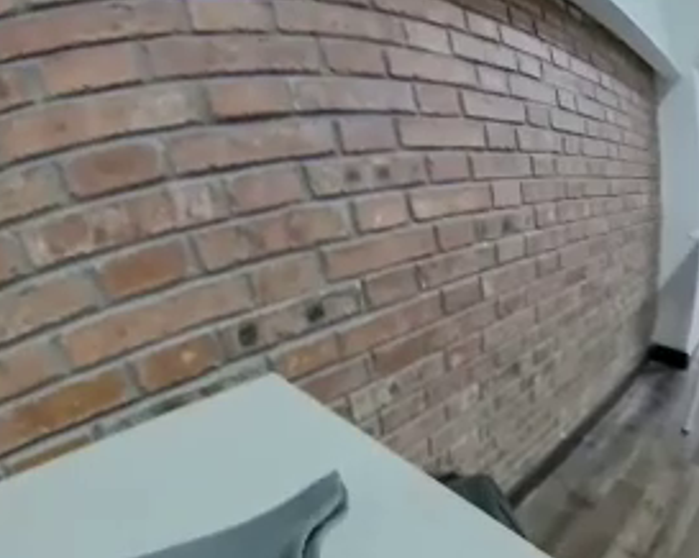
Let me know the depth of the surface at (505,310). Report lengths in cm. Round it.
87

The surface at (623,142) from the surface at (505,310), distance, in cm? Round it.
100

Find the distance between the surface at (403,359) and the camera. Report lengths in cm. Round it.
68

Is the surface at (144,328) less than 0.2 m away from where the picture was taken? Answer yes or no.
no

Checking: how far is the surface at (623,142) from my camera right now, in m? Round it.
1.33

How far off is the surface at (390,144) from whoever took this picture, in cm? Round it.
64

